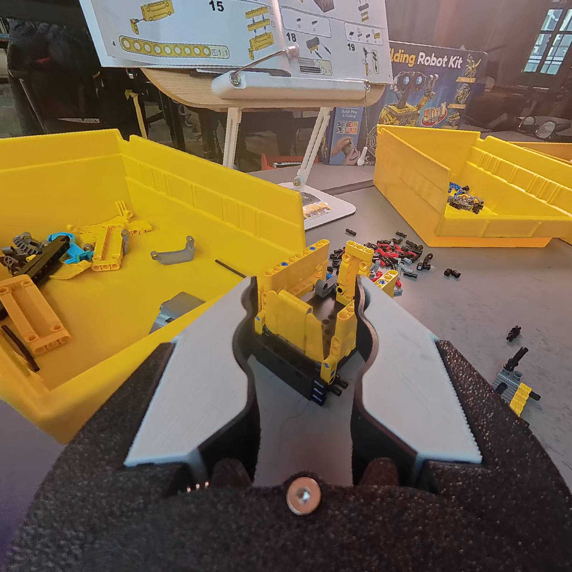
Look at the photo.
Tell which is farther away: the grey table at pixel (530, 299) or the kit box at pixel (432, 83). Use a full sentence. Out of the grey table at pixel (530, 299) and the kit box at pixel (432, 83), the one further from the camera is the kit box.
Tell which is farther away: point (388, 234) or point (253, 195). Use a full sentence. Out of point (388, 234) and point (253, 195), the one further from the camera is point (388, 234).
Tell which is farther away: point (138, 286) or point (511, 261). Use a full sentence. Out of point (138, 286) and point (511, 261), the one further from the camera is point (511, 261).
Tell which is farther away: the instruction sheet at pixel (226, 14) or point (205, 387). Use a full sentence. Out of the instruction sheet at pixel (226, 14) and point (205, 387), the one further from the camera is the instruction sheet at pixel (226, 14).
Tell which is farther away: the large yellow bin at pixel (188, 201) or point (482, 464). Use a full sentence. Out of the large yellow bin at pixel (188, 201) and point (482, 464), the one further from the camera is the large yellow bin at pixel (188, 201).
Depth reading at point (483, 230)? Round it. Use a full sentence. The photo places point (483, 230) at a depth of 36 centimeters.
